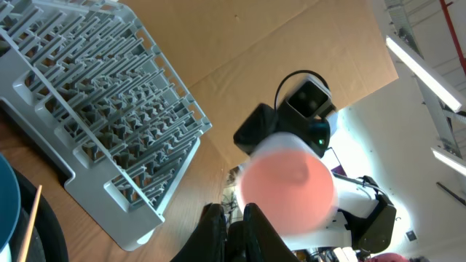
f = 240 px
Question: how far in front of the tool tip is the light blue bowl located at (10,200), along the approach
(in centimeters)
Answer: Looks like 13.7 centimeters.

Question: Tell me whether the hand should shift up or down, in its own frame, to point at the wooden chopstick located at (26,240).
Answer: Go down.

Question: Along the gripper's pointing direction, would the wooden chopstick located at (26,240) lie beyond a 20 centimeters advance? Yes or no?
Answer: No

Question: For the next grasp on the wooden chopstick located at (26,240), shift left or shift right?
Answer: The answer is left.

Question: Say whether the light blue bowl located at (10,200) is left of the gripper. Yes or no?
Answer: Yes

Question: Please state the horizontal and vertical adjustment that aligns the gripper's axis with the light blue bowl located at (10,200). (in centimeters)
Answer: The gripper should go 26.0 centimeters to the left and 12.0 centimeters down.

